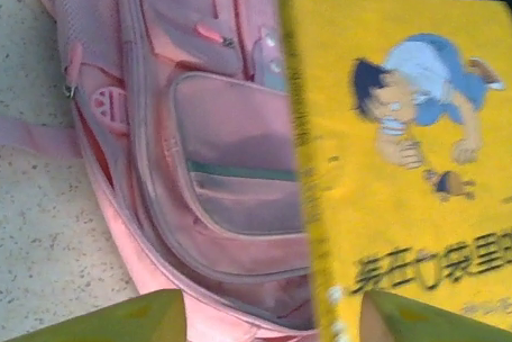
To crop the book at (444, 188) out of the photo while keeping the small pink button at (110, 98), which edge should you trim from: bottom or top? bottom
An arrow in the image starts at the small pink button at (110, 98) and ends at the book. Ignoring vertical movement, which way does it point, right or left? right
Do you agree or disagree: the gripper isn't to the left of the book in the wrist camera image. disagree
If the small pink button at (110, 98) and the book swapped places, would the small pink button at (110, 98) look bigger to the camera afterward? yes
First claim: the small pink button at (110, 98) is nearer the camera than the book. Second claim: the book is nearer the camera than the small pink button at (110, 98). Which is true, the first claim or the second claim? the second claim
